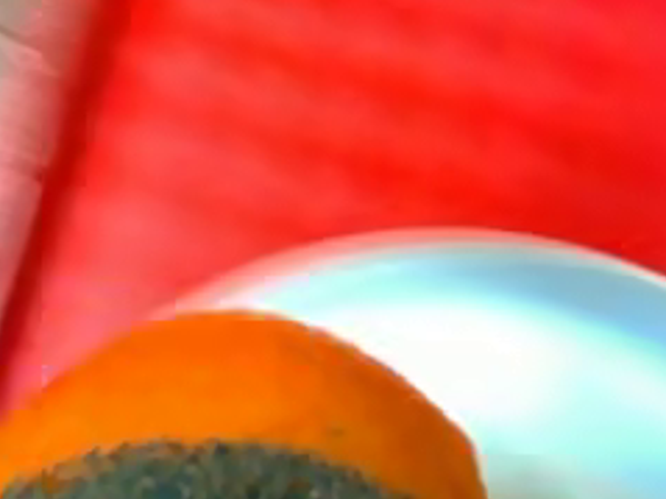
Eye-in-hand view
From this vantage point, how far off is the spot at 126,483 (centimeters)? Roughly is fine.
~7 cm
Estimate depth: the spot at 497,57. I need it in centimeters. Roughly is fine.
~20 cm
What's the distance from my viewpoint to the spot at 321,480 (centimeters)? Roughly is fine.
~7 cm
